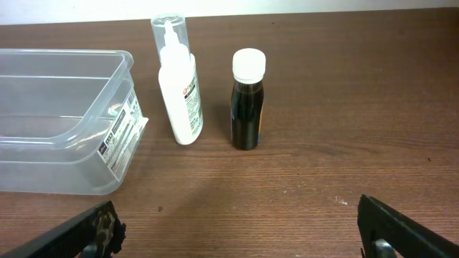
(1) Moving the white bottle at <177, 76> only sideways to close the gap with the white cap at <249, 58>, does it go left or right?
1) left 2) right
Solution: 2)
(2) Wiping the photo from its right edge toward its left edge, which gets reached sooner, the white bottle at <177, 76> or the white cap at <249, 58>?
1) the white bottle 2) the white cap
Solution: 2)
